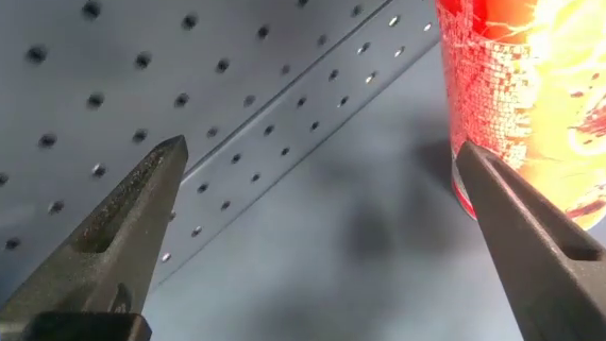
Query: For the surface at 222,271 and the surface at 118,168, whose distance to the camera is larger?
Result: the surface at 222,271
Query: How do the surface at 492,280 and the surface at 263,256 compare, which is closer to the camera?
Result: the surface at 492,280
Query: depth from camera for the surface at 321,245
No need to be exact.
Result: about 20 cm
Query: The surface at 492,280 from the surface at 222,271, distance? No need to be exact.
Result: about 15 cm
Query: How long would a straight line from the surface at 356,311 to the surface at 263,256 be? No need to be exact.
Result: about 7 cm
